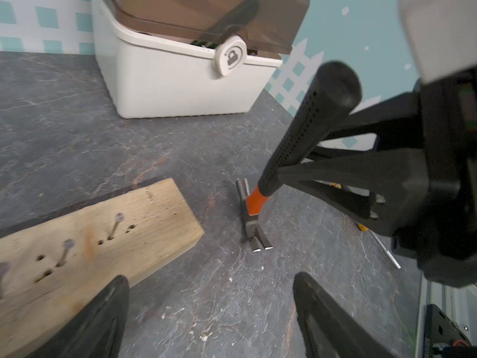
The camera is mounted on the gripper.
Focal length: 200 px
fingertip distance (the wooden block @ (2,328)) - 153 millimetres
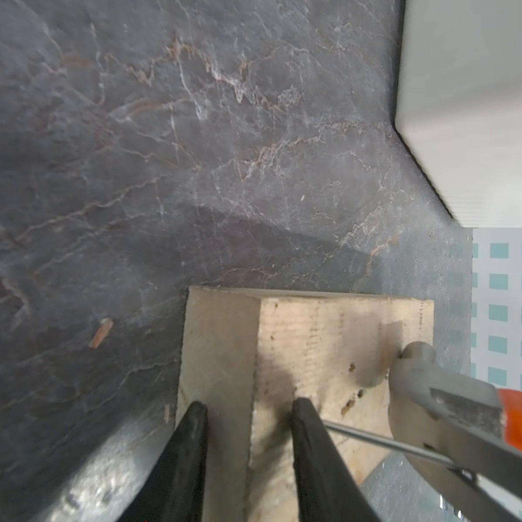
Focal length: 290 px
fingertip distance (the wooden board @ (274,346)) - 26 millimetres
